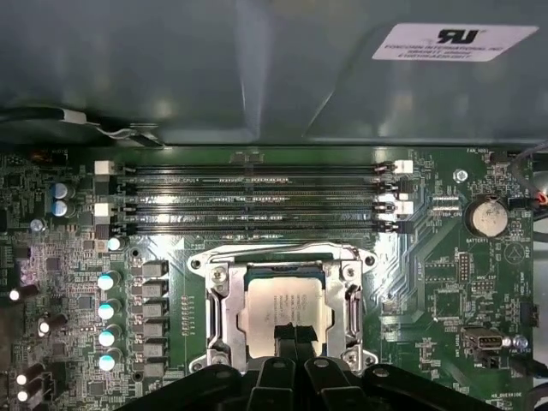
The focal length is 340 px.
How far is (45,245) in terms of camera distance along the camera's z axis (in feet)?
0.588

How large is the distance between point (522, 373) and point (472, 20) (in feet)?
0.674

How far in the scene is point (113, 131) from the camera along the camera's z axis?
15.8 centimetres

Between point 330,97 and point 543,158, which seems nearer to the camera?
point 330,97

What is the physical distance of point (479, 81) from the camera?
9.9cm

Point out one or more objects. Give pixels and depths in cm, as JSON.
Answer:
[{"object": "cpu", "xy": [282, 301], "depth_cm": 17.8}, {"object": "case wall", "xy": [258, 77], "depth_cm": 10.0}]

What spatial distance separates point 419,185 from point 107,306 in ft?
0.591

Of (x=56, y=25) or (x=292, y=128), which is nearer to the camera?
(x=56, y=25)

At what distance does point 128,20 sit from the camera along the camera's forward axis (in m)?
0.074

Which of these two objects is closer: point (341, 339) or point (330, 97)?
point (330, 97)

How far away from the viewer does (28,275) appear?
0.179 meters

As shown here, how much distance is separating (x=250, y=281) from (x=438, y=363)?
119 mm

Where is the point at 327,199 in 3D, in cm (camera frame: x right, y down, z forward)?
(2.9, -0.6, 18.5)

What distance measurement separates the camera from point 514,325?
0.636 feet

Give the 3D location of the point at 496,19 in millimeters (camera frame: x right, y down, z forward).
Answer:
(44, -38, 66)

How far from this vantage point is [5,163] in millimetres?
178

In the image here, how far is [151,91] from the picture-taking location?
0.115 m

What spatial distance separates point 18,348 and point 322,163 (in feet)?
0.626
